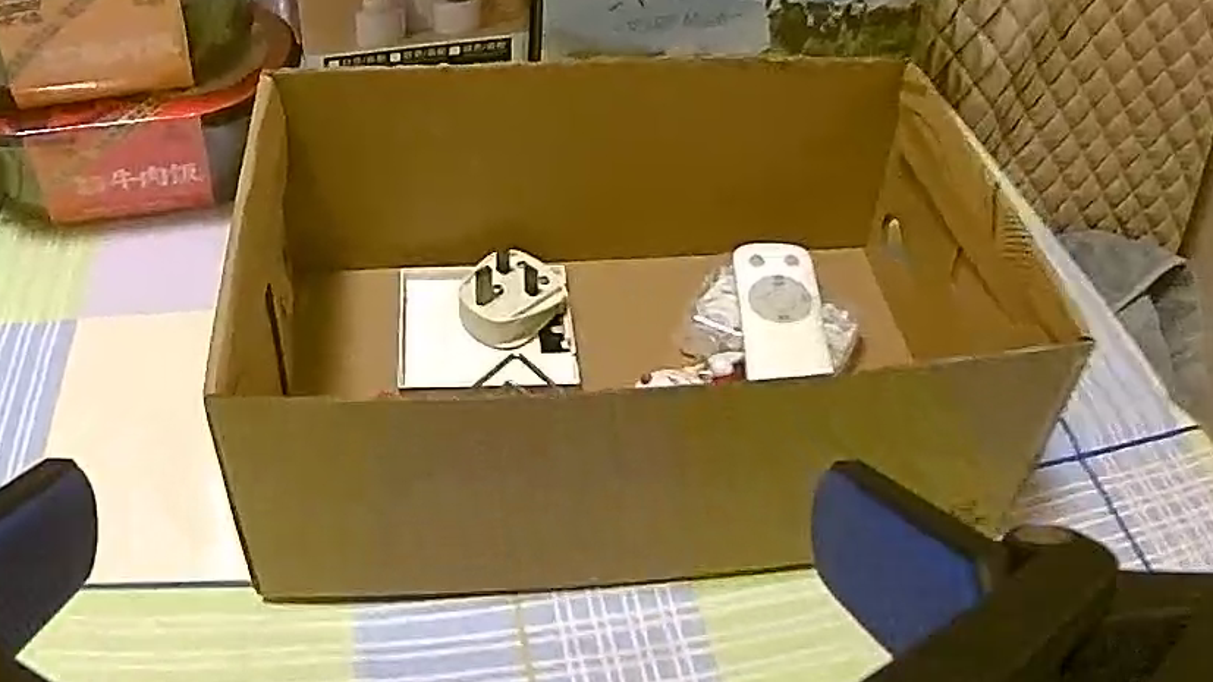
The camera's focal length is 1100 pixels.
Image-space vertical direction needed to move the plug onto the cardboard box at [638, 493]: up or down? down
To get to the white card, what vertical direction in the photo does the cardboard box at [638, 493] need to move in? up
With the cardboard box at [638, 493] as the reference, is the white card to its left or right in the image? left
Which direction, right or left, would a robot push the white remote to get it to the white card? left
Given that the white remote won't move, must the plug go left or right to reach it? right
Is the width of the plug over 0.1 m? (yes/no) no
